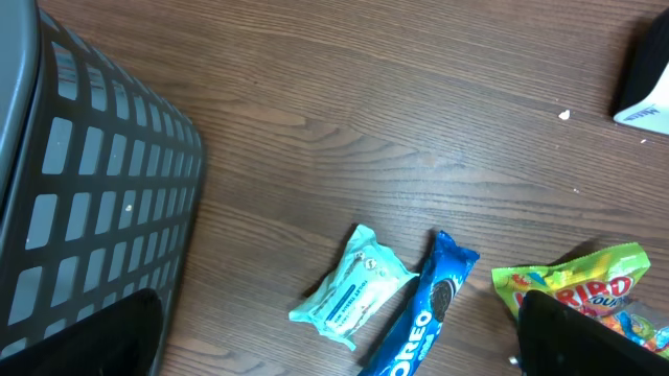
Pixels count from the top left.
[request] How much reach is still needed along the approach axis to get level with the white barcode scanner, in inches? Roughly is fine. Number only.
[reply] 10
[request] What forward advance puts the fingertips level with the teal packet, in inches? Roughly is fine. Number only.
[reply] 8
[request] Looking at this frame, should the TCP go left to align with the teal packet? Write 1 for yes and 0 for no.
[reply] 0
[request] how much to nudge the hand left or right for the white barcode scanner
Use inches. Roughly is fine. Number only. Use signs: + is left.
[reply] -12
